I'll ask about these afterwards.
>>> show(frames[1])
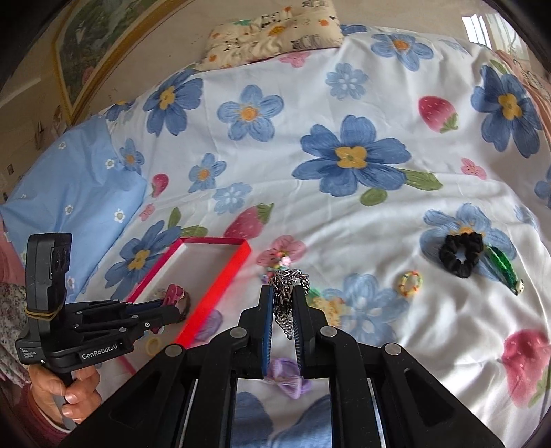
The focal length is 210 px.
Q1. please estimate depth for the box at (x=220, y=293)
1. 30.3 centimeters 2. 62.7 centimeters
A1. 1.

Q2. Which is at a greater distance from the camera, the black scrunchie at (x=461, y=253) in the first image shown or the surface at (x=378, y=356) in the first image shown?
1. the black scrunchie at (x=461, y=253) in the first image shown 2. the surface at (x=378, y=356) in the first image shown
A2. 1.

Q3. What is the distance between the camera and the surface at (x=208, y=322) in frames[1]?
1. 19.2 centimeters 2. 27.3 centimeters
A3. 2.

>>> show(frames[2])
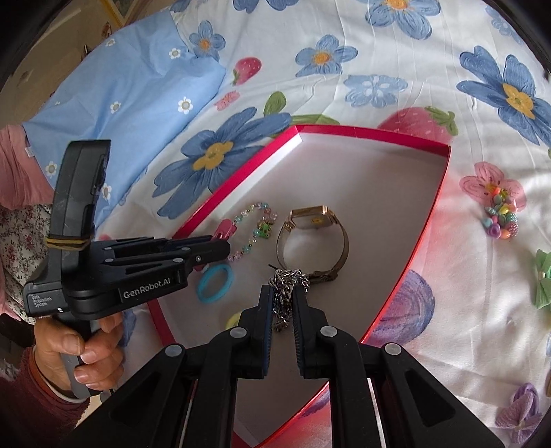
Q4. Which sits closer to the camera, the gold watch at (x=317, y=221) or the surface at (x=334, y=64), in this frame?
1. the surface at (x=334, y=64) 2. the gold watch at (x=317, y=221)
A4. 2.

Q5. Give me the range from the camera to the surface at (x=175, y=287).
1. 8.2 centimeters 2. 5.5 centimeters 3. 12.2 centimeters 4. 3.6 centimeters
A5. 3.

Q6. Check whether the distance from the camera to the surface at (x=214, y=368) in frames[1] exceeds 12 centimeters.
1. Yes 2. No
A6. 2.

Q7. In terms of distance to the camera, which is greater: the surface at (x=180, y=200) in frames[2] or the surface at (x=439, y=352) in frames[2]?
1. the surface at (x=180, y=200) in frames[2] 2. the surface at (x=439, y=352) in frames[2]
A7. 1.

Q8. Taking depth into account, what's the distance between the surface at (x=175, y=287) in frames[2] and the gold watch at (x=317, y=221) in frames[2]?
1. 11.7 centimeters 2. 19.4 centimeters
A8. 1.

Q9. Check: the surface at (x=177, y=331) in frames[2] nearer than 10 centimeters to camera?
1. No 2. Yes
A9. 1.

